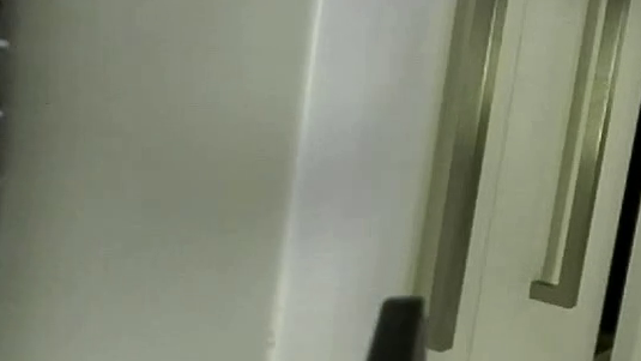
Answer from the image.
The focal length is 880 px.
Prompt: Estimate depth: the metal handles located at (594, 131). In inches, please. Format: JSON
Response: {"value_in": 22.5}

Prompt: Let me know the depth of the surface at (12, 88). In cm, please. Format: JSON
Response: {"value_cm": 49.4}

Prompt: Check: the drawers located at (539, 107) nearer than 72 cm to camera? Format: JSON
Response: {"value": true}

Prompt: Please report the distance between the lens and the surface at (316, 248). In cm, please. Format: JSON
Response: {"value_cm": 38.4}

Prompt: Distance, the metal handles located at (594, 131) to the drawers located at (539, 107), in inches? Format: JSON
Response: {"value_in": 1.9}

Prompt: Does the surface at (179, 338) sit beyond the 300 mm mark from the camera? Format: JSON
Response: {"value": true}

